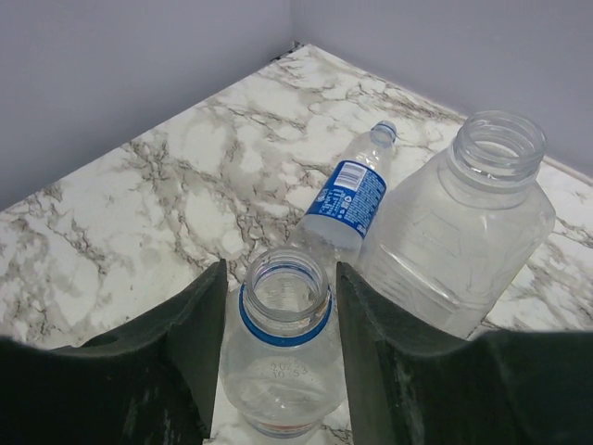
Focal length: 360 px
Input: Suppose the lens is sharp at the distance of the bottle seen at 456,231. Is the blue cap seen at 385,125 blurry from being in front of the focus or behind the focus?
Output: behind the focus
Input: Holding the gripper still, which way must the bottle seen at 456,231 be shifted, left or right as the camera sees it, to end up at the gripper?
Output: left
